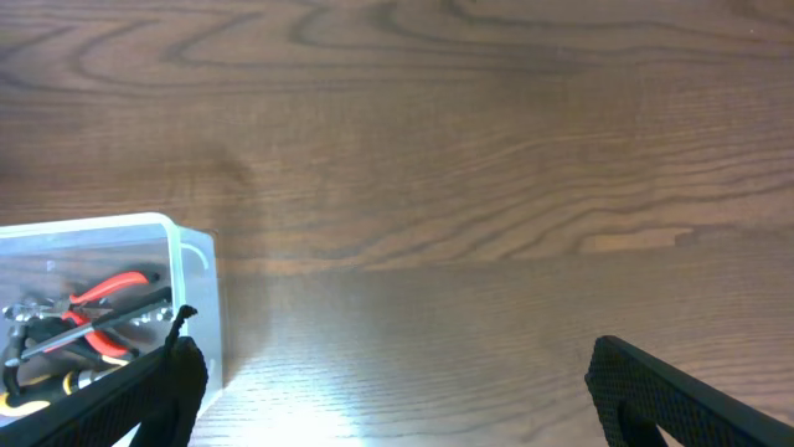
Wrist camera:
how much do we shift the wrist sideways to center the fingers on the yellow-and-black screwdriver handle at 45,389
32.1 centimetres left
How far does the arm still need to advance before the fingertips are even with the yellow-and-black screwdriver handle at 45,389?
around 19.5 centimetres
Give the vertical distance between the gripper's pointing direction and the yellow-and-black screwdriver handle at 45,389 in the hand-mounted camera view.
22.1 centimetres down
